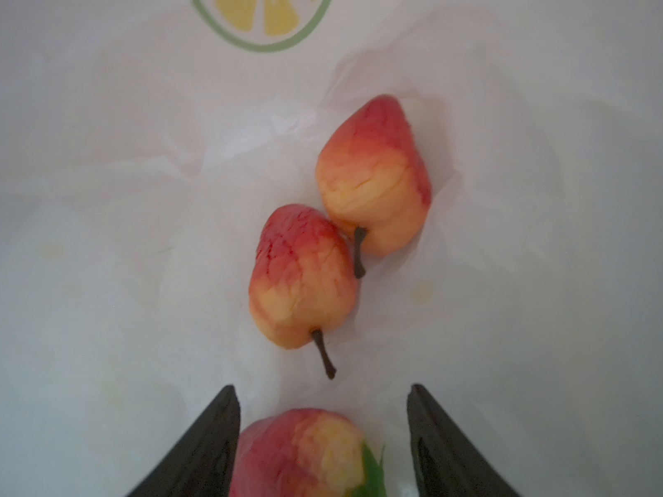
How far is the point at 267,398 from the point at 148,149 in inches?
8.46

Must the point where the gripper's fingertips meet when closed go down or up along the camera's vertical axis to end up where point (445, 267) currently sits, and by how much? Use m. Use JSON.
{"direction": "up", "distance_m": 0.040}

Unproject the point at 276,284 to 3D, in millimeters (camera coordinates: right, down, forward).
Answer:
(-23, 14, 114)

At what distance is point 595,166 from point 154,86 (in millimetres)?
332

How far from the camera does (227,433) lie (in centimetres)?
8.4

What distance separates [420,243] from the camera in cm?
14.4

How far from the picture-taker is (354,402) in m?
0.135

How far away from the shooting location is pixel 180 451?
65mm

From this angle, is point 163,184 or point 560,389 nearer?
point 560,389

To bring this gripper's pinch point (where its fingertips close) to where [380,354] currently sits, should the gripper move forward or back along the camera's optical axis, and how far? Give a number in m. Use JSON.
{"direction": "forward", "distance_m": 0.041}

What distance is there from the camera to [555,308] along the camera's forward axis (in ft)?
0.399

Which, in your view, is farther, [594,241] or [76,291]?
[76,291]

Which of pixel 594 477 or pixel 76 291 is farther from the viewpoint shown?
pixel 76 291

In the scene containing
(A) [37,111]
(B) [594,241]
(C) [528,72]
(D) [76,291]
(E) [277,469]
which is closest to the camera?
(E) [277,469]

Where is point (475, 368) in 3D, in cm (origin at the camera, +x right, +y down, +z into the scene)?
(6.2, 4.9, 12.4)

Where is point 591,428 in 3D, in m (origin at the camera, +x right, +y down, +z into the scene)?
(0.096, 0.063, 0.109)

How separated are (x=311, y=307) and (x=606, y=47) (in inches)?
7.55

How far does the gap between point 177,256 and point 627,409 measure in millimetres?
237

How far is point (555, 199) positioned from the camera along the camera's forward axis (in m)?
0.133

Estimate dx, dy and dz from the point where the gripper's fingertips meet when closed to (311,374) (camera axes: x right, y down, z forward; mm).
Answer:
(-6, 12, 49)

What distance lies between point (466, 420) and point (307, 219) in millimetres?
105

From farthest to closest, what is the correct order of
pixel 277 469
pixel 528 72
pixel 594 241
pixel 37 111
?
pixel 37 111, pixel 528 72, pixel 594 241, pixel 277 469

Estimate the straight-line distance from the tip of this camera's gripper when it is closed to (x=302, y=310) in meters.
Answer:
0.031

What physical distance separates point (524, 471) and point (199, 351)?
16.4 cm

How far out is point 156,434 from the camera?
0.159m

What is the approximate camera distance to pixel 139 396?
16.9 cm

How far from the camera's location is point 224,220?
7.34 inches
